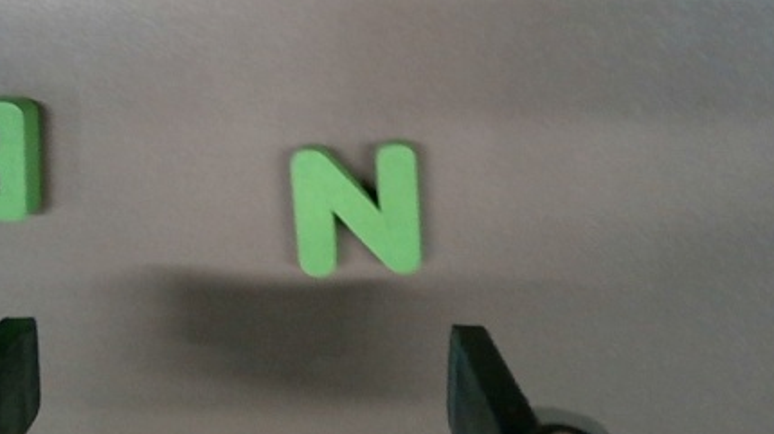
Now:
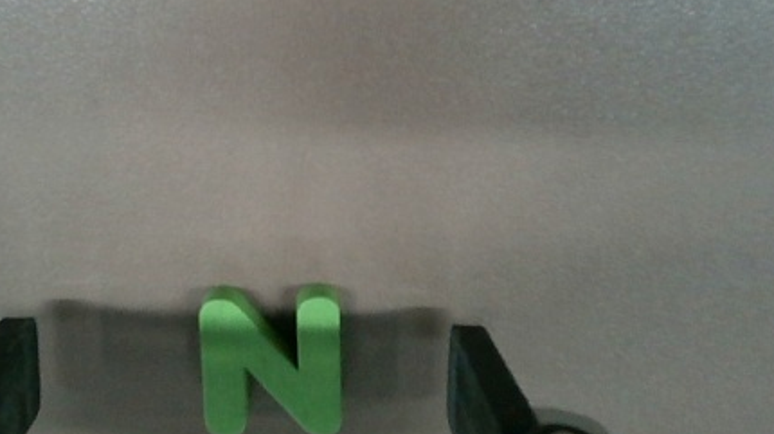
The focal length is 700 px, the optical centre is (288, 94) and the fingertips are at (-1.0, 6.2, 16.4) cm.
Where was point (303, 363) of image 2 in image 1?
[384, 204]
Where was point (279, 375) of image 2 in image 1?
[363, 216]
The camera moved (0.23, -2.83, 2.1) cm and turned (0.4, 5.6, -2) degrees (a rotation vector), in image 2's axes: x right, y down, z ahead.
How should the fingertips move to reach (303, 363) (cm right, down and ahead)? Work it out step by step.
In image 1: (384, 204)
Lens distortion: small
With the camera's turn undone = (384, 204) rotated by (-0.4, -5.6, 2) degrees = (311, 210)
Disparity in y = 210 − 363 = -153 px
Pixels from centre = 210 − 94 = 116 px
Depth = (focal length × move down − pixels from centre × move ahead) / disparity = (700 × (-2.83) − 116 × 2.1) / (-153) = (-1981 − 243.6) / (-153) = -2224.6 / (-153) = 14.5 cm
Right of the camera = (x − centre x) × depth / focal length = (303 − 288) × 14.5 / 700 = 0.3 cm
Down from the camera = (y − centre y) × depth / focal length = (363 − 94) × 14.5 / 700 = 5.6 cm
Offset = (right, down, depth) − fingertips = (0.3, 5.6, 14.5) − (-1.0, 6.2, 16.4) = (1.3, -0.6, -1.9) cm
Would closing now pinch that exact spot? yes
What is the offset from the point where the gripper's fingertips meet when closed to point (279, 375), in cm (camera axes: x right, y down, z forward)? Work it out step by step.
In image 1: (363, 216)
Lens distortion: small
With the camera's turn undone = (363, 216) rotated by (-0.4, -5.6, 2) degrees = (290, 222)
Disparity in y = 222 − 375 = -153 px
Pixels from centre = 222 − 94 = 128 px
Depth = (focal length × move down − pixels from centre × move ahead) / disparity = (700 × (-2.83) − 128 × 2.1) / (-153) = (-1981 − 268.8) / (-153) = -2249.8 / (-153) = 14.7 cm
Right of the camera = (x − centre x) × depth / focal length = (279 − 288) × 14.7 / 700 = -0.2 cm
Down from the camera = (y − centre y) × depth / focal length = (375 − 94) × 14.7 / 700 = 5.9 cm
Offset = (right, down, depth) − fingertips = (-0.2, 5.9, 14.7) − (-1.0, 6.2, 16.4) = (0.8, -0.3, -1.7) cm
Would closing now pinch that exact spot? yes
